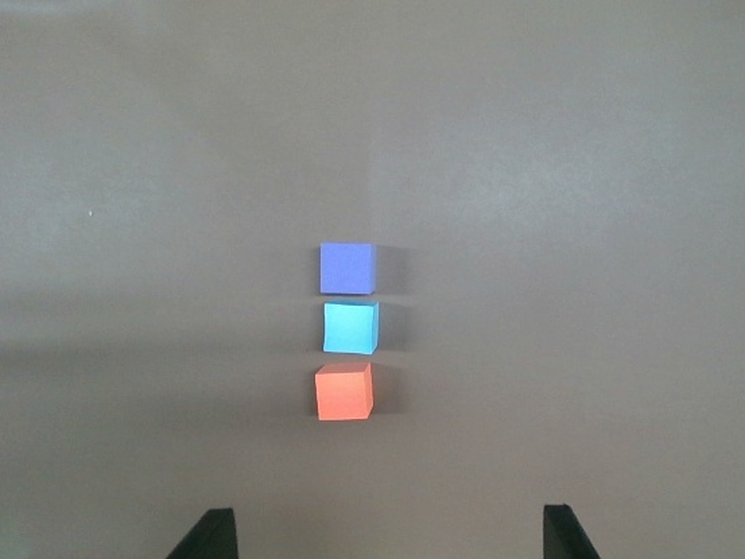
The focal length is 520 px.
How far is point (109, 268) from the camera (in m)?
0.698
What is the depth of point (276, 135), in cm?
66.3
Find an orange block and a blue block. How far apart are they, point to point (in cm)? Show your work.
Orange block: pixel (345, 387), depth ≈ 65.5 cm
Blue block: pixel (348, 263), depth ≈ 62.7 cm
Gap across the image ≈ 15.2 cm
Depth gap = 65.5 − 62.7 = 2.8 cm
Distance = √(gap across the image² + depth gap²) = √(15.2² + 2.8²) = 15.5 cm
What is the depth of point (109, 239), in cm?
69.1
